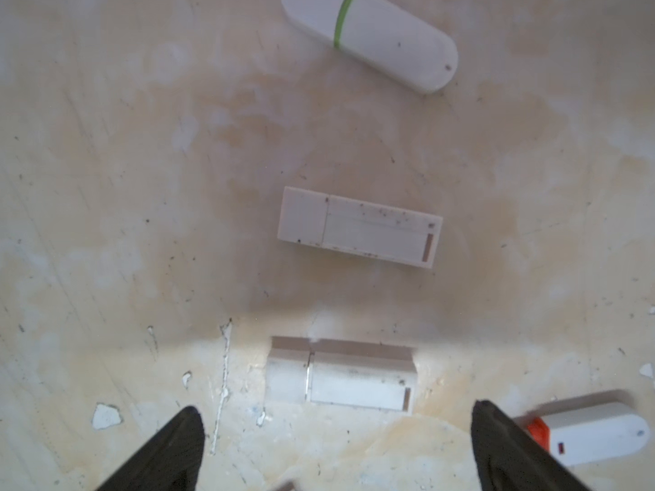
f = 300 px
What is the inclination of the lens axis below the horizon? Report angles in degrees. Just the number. 80
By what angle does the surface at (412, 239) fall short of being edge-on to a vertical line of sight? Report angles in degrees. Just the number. 84
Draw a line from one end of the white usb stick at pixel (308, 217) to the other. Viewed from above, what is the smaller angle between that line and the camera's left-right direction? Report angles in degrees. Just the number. 10
